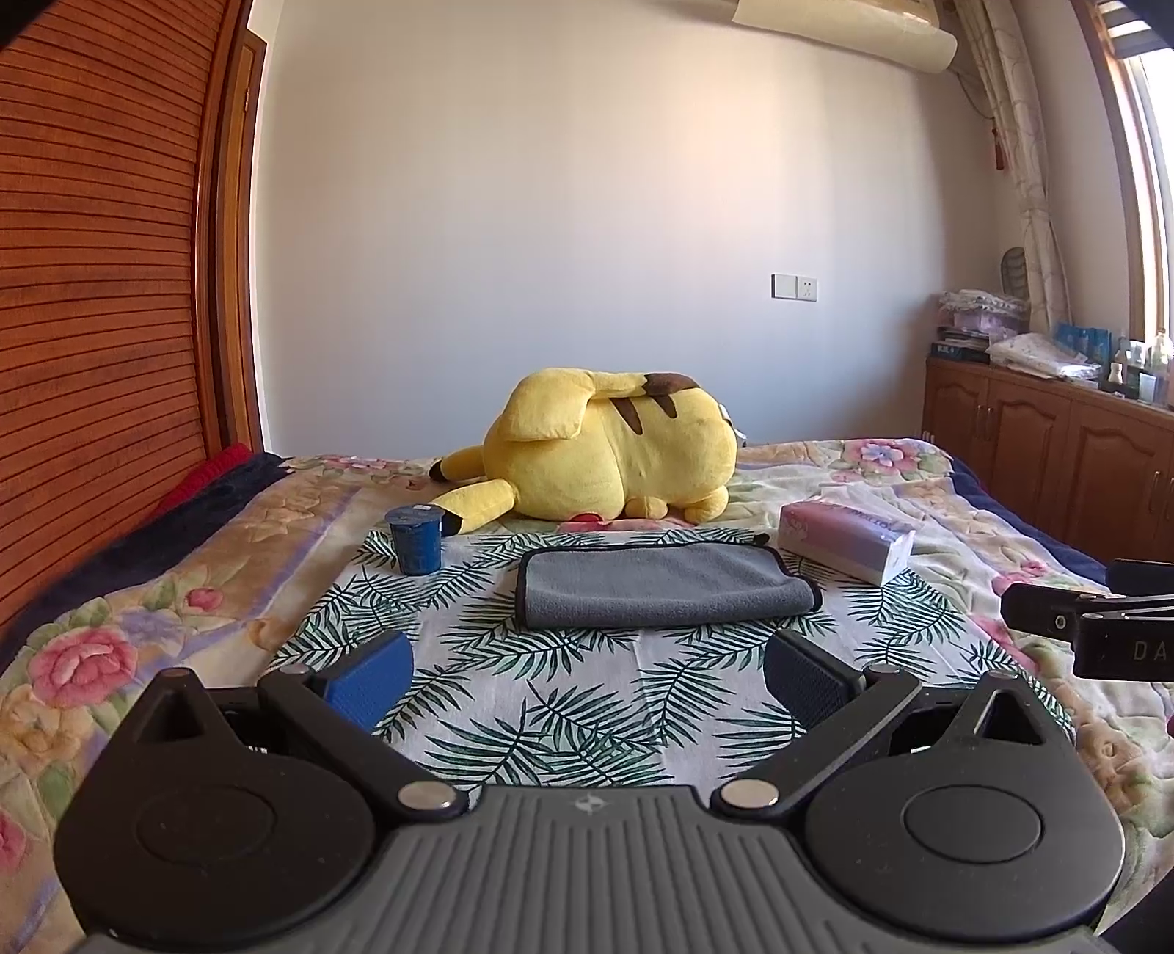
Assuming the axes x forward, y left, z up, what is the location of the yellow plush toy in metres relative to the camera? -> (0.774, -0.024, 0.075)
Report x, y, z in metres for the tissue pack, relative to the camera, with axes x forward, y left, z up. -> (0.568, -0.282, -0.036)
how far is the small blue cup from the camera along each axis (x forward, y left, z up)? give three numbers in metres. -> (0.561, 0.188, -0.034)
